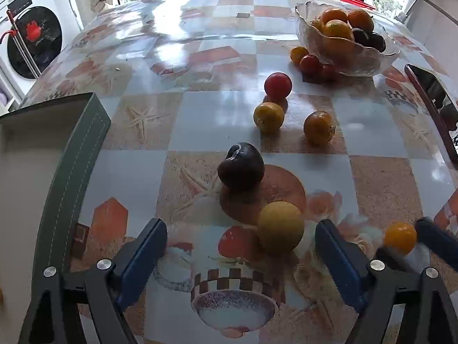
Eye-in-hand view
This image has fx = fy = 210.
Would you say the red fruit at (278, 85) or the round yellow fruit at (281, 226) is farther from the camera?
red fruit

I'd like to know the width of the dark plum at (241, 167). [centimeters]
2.5

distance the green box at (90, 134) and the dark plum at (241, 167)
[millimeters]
117

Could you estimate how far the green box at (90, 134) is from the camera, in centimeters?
13.1

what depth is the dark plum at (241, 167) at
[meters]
0.115

